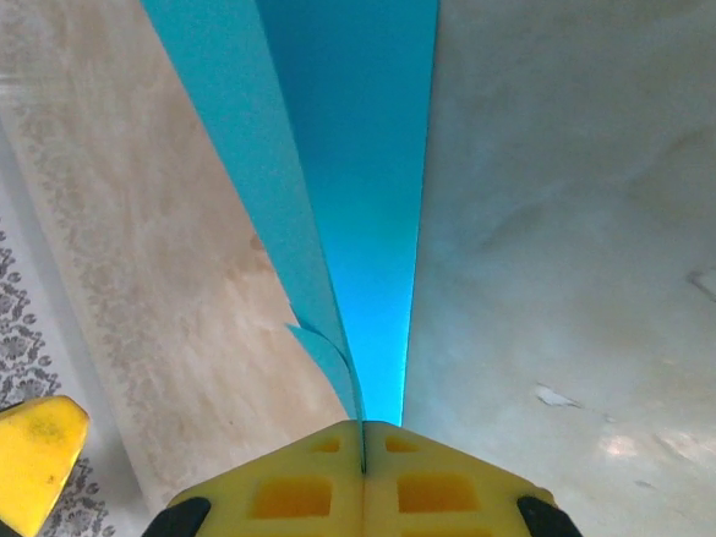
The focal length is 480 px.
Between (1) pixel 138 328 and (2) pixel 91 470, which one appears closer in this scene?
(1) pixel 138 328

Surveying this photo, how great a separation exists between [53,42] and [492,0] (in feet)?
1.26

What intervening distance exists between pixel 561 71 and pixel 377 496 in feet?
0.31

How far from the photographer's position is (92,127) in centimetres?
35.4

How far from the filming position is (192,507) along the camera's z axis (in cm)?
6.2

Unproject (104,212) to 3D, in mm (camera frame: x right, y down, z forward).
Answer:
(-208, -46, 392)

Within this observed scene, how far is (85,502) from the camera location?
2.011 ft

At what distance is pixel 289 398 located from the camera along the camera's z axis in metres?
0.24

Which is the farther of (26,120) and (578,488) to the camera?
(26,120)

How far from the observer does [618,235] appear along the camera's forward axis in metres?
0.11

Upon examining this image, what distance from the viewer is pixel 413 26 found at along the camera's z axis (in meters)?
0.12

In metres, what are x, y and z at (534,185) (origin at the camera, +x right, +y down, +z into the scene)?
(0.043, -0.020, 0.117)

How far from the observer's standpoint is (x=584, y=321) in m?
0.12

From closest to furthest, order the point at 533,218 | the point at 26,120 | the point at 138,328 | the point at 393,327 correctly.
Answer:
the point at 533,218 → the point at 393,327 → the point at 138,328 → the point at 26,120

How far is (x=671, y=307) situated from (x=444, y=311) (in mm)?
62

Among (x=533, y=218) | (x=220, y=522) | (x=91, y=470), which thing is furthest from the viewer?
(x=91, y=470)

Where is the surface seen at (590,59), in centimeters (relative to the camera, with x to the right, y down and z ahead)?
(4.9, -4.4, 10.0)

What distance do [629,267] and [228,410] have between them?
0.861 feet

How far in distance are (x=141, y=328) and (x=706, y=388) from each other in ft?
1.31

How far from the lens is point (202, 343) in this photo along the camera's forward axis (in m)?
0.31

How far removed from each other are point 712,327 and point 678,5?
6.3 centimetres

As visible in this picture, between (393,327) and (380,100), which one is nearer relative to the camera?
(380,100)

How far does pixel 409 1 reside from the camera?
0.12 metres
